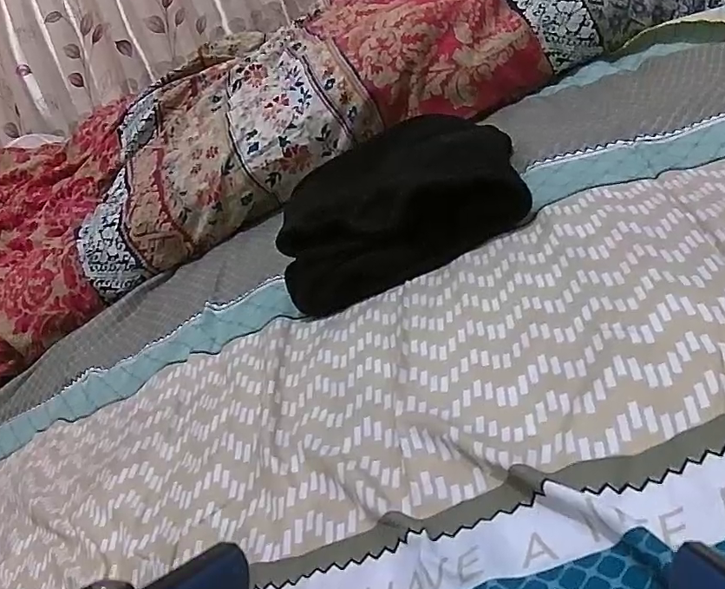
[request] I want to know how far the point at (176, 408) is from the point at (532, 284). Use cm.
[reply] About 30.8cm
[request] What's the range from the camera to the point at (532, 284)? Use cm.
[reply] About 42.9cm
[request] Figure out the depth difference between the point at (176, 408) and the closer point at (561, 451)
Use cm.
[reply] About 24.4cm
